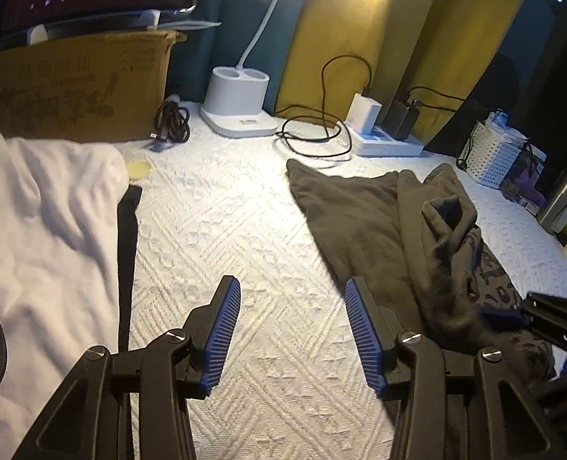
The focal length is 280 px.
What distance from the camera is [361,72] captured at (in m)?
0.388

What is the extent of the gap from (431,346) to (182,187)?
25.1cm

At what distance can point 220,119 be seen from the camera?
36.3 centimetres

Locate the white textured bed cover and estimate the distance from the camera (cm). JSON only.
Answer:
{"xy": [223, 231], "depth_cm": 23.8}

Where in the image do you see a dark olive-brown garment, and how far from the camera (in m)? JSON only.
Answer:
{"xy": [369, 212], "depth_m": 0.274}

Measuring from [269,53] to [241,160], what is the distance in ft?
0.618

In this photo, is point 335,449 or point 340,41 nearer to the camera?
point 335,449

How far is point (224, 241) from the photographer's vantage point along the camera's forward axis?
23.1 centimetres

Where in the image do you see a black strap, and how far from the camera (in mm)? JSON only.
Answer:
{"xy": [127, 258], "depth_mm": 184}

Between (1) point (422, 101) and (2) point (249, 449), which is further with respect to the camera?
(1) point (422, 101)

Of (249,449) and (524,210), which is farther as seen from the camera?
(524,210)

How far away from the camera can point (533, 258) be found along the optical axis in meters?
0.352

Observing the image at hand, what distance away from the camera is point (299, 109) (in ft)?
1.497

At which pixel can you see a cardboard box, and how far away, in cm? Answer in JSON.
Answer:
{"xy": [68, 94], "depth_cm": 20.2}

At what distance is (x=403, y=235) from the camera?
0.844 ft

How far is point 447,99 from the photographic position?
0.440m

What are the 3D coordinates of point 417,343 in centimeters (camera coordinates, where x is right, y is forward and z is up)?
(4.0, 7.3, -3.5)

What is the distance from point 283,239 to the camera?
251 mm

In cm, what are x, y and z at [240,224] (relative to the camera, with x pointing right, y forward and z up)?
(-3.8, 24.8, 0.4)

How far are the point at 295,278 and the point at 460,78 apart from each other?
0.487 m

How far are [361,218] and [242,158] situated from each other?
0.521ft

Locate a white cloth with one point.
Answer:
(22, 222)
